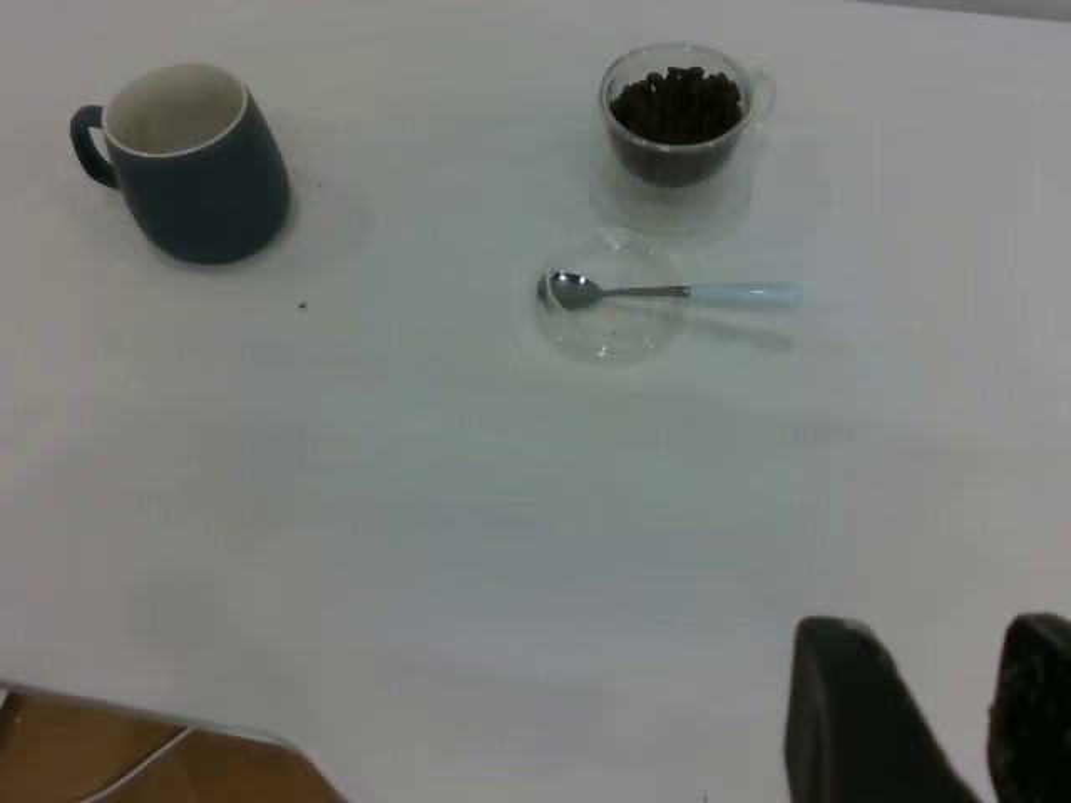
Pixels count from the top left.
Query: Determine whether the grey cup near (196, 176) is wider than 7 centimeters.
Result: yep
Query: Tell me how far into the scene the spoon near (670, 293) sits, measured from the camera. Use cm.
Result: Around 58.2 centimeters.
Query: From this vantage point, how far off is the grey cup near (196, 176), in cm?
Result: Roughly 54.5 centimeters.
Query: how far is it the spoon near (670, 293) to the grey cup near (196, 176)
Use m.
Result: Just about 0.266 meters.
